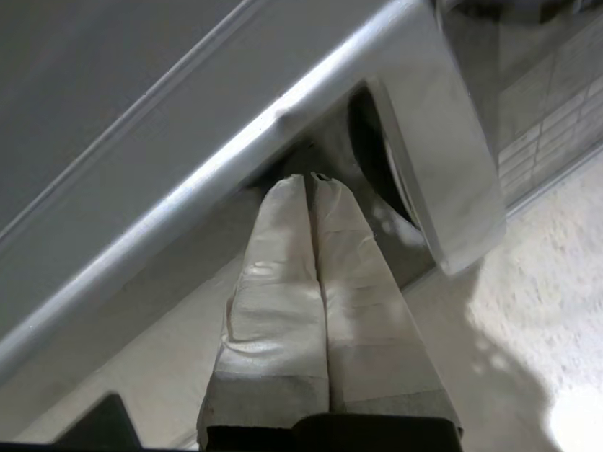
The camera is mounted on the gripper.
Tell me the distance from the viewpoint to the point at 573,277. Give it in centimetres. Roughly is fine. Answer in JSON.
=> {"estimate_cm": 33}
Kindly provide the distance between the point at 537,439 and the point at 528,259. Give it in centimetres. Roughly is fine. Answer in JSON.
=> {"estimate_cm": 12}
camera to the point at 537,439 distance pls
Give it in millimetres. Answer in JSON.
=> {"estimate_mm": 315}
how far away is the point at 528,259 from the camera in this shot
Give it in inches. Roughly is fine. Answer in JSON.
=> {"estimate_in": 13}
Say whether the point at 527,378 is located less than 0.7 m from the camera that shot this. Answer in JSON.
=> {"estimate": true}
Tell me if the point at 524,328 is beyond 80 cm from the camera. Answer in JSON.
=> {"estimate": false}
